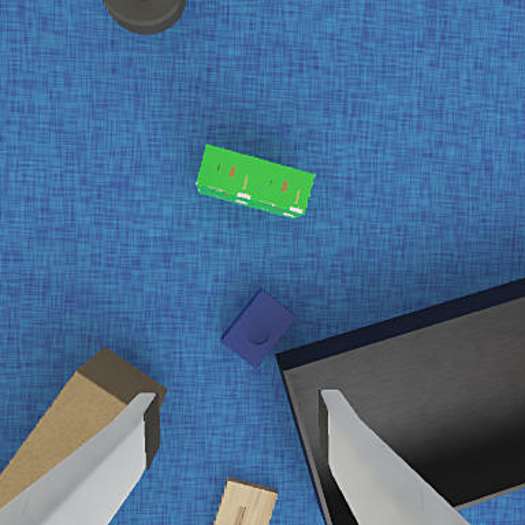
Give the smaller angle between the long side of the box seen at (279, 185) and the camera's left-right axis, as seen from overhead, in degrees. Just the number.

15

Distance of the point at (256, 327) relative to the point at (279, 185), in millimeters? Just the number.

153

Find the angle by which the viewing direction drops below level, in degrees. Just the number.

84

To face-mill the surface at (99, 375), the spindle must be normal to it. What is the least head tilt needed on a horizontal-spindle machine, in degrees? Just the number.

0

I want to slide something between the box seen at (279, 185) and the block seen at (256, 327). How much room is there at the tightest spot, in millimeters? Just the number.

83

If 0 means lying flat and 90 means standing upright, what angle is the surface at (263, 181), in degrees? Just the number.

0

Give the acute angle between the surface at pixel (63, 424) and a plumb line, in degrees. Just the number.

90

